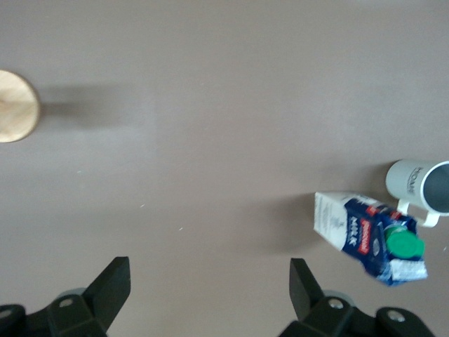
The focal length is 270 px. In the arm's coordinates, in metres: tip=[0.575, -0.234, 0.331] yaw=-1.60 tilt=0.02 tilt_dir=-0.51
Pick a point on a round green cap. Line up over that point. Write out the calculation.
Round green cap: pixel (404, 245)
Where the gripper would land: (219, 193)
Offset right in the picture ≈ 0.209 m
Offset up in the picture ≈ -0.033 m
Picture right, in the arm's axes = (cos(yaw), sin(yaw)) = (cos(-1.60), sin(-1.60)) = (-0.029, -1.000)
Picture up, in the arm's axes = (-sin(yaw), cos(yaw)) = (1.000, -0.029)
Move = offset right × picture right + offset up × picture up = 0.209 × (-0.029, -1.000) + (-0.033) × (1.000, -0.029) = (-0.039, -0.208) m
New position = tip + move = (0.575, -0.234) + (-0.039, -0.208) = (0.536, -0.442) m
Distance to move = √((-0.039)² + (-0.208)²) = 0.212 m
Lined up before the move (within 0.02 m)? 0.212 ≥ 0.02, so no
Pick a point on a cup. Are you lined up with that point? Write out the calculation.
Cup: pixel (418, 182)
Where the gripper would land: (219, 193)
Offset right in the picture ≈ 0.304 m
Offset up in the picture ≈ 0.023 m
Picture right, in the arm's axes = (cos(yaw), sin(yaw)) = (cos(-1.60), sin(-1.60)) = (-0.029, -1.000)
Picture up, in the arm's axes = (-sin(yaw), cos(yaw)) = (1.000, -0.029)
Move = offset right × picture right + offset up × picture up = 0.304 × (-0.029, -1.000) + 0.023 × (1.000, -0.029) = (0.014, -0.305) m
New position = tip + move = (0.575, -0.234) + (0.014, -0.305) = (0.589, -0.539) m
Distance to move = √(0.014² + (-0.305)²) = 0.305 m
Lined up (within 0.02 m)? 0.305 ≥ 0.02, so no
